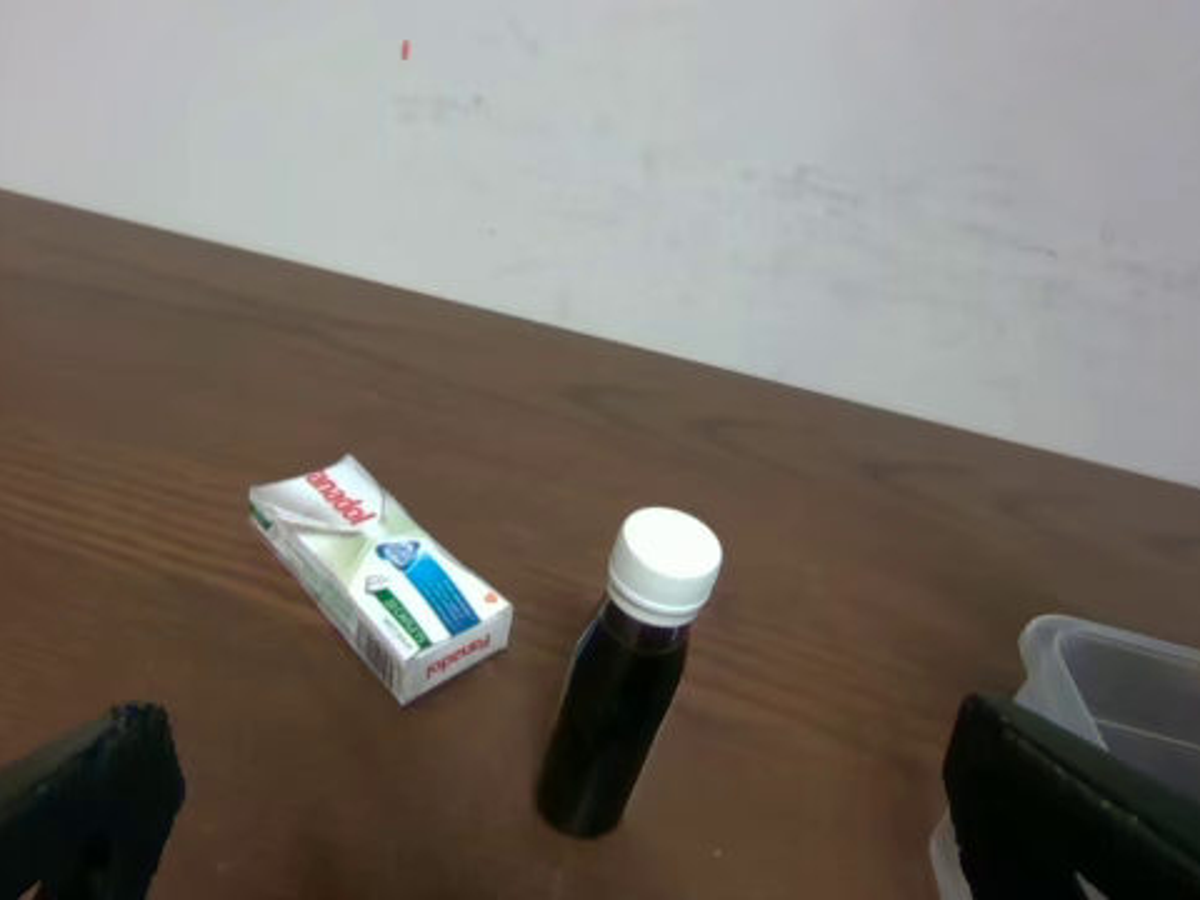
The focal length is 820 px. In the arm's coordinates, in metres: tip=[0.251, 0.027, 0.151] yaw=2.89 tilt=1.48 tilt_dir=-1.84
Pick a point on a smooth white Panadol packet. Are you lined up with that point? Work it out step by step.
Smooth white Panadol packet: pixel (418, 613)
Where the gripper would land if lowered vertically: below the picture
Error right in the picture: about -0.017 m
Error up in the picture: about 0.157 m
Picture right, in the arm's axes = (cos(yaw), sin(yaw)) = (cos(2.89), sin(2.89)) = (-0.969, 0.249)
Picture up, in the arm's axes = (-sin(yaw), cos(yaw)) = (-0.249, -0.969)
Move = error right * picture right + error up * picture up = -0.017 * (-0.969, 0.249) + 0.157 * (-0.249, -0.969) = (-0.023, -0.156) m
New position = tip + move = (0.251, 0.027) + (-0.023, -0.156) = (0.228, -0.129) m
Length of the move = sqrt((-0.023)^2 + (-0.156)^2) = 0.158 m
Lined up (within 0.02 m)? 0.158 >= 0.02, so no
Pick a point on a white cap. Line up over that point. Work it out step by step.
White cap: pixel (668, 548)
Where the gripper would land if lowered vertically: below the picture
Error right in the picture: about 0.047 m
Error up in the picture: about 0.113 m
Picture right, in the arm's axes = (cos(yaw), sin(yaw)) = (cos(2.89), sin(2.89)) = (-0.969, 0.249)
Picture up, in the arm's axes = (-sin(yaw), cos(yaw)) = (-0.249, -0.969)
Move = error right * picture right + error up * picture up = 0.047 * (-0.969, 0.249) + 0.113 * (-0.249, -0.969) = (-0.074, -0.098) m
New position = tip + move = (0.251, 0.027) + (-0.074, -0.098) = (0.177, -0.071) m
Length of the move = sqrt((-0.074)^2 + (-0.098)^2) = 0.123 m
Lined up before moving (within 0.02 m)? 0.123 >= 0.02, so no
